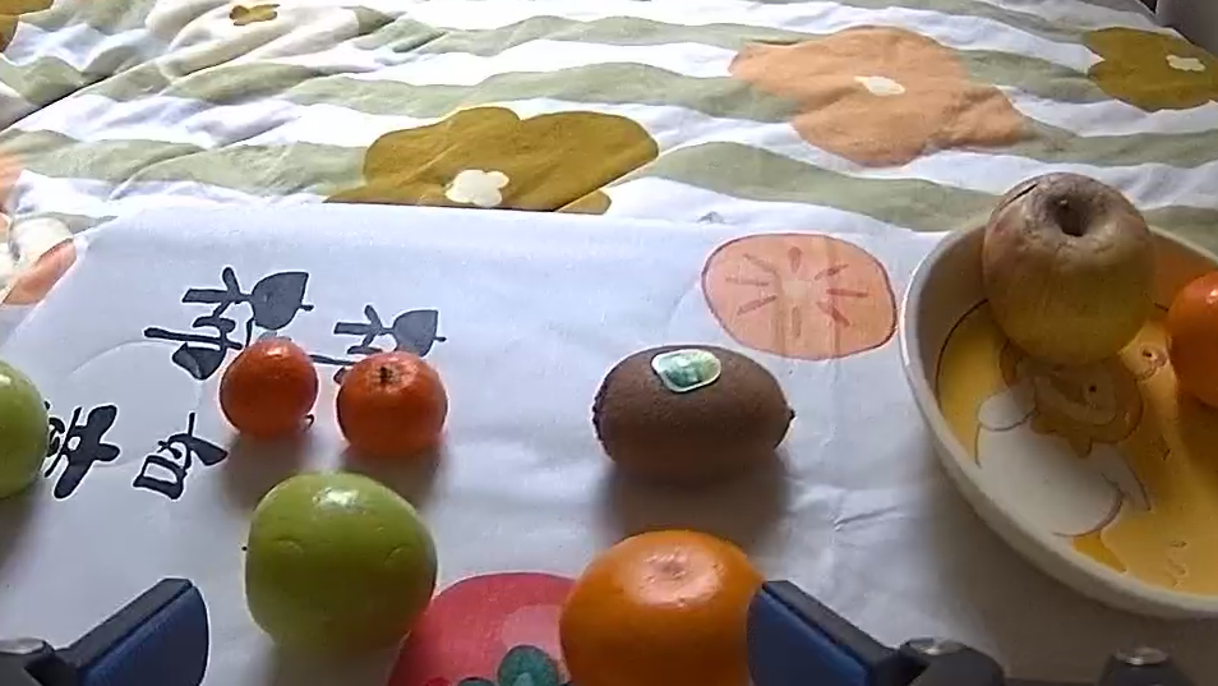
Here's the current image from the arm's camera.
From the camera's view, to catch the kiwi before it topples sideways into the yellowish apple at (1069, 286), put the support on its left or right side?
Right
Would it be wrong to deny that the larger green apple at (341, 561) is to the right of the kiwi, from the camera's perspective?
No
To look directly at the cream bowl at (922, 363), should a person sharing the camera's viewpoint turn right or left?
Right
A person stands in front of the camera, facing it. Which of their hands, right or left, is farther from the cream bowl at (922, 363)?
Right
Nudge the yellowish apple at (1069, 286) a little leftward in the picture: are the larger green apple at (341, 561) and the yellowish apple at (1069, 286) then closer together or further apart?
Closer together
